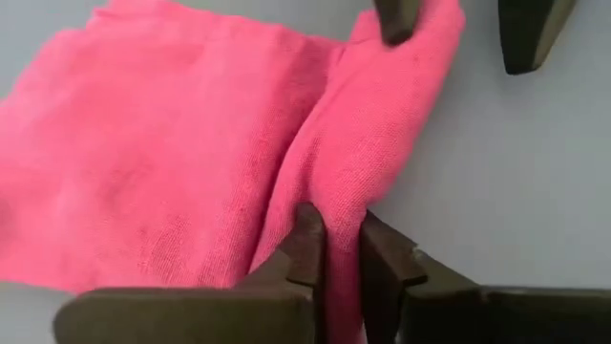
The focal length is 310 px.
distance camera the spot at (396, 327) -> 2.4 inches
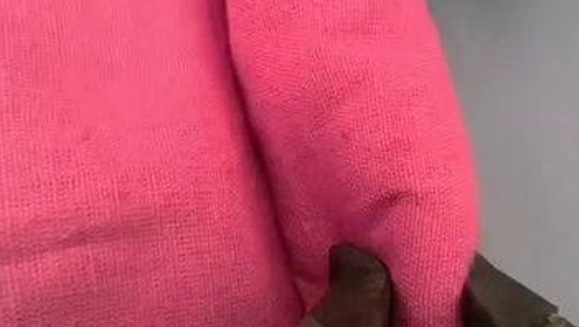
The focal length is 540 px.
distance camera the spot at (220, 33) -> 4.8 inches
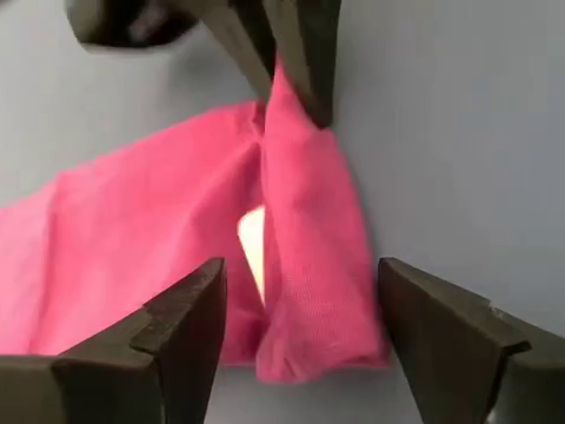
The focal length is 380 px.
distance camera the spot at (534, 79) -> 5.2 inches
